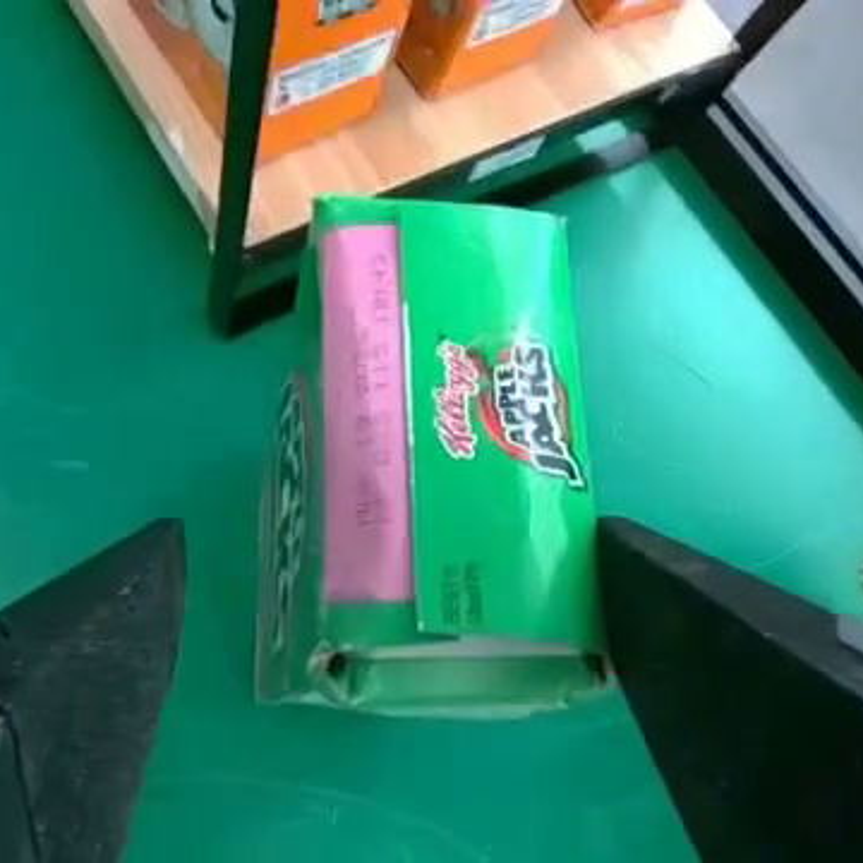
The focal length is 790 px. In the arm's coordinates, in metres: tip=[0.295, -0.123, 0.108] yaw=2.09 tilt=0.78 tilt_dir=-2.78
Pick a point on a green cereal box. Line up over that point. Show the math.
Green cereal box: at (439, 456)
Spot straight below the gripper: (410, 560)
Error right in the image ≈ 0.000 m
Error up in the image ≈ 0.009 m
Image right, in the arm's axes = (cos(yaw), sin(yaw)) = (cos(2.09), sin(2.09)) = (-0.496, 0.868)
Image up, in the arm's axes = (-sin(yaw), cos(yaw)) = (-0.868, -0.496)
Move = error right × image right + error up × image up = 0.000 × (-0.496, 0.868) + 0.009 × (-0.868, -0.496) = (-0.008, -0.004) m
Target = tip + move = (0.295, -0.123) + (-0.008, -0.004) = (0.287, -0.127) m
Length of the move = √((-0.008)² + (-0.004)²) = 0.009 m
Lined up already (within 0.02 m)? 0.009 < 0.02, so yes
